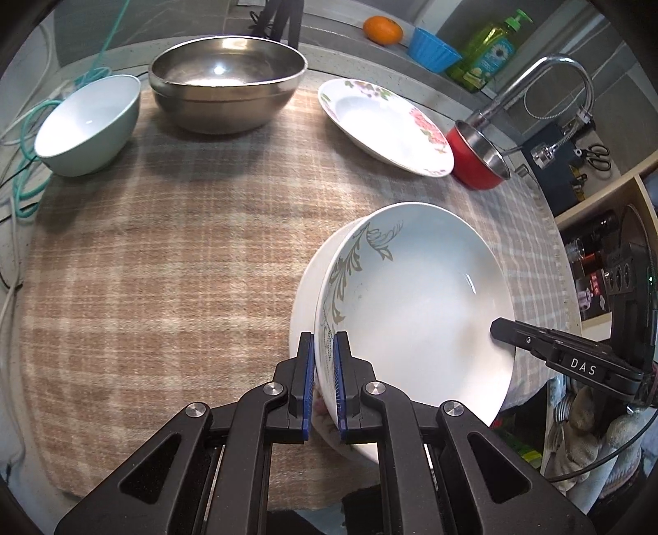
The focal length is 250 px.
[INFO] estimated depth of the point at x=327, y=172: 226 millimetres
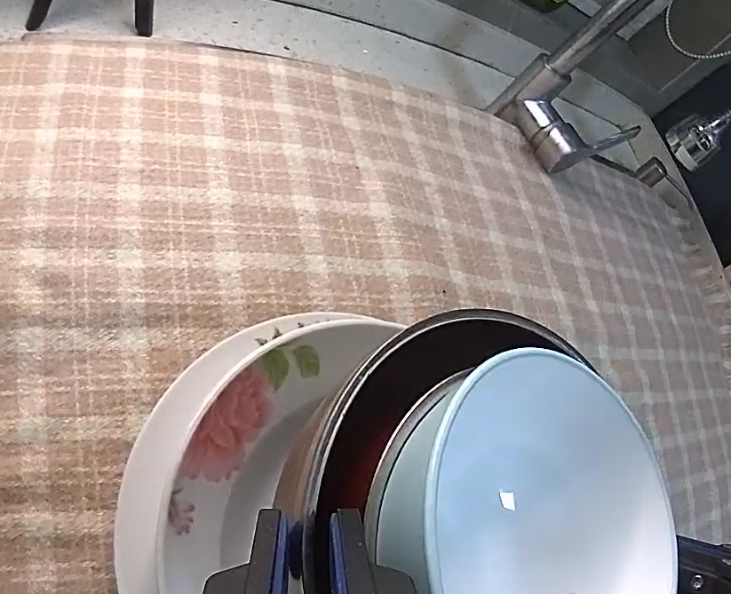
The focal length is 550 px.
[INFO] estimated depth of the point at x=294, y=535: 115 millimetres
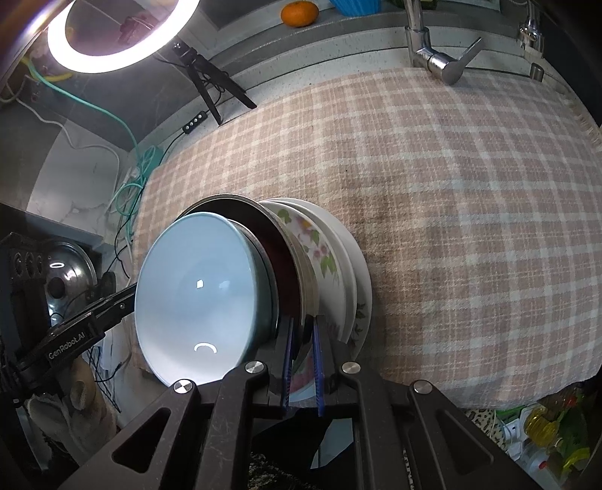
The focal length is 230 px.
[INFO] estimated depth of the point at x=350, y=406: 64 millimetres
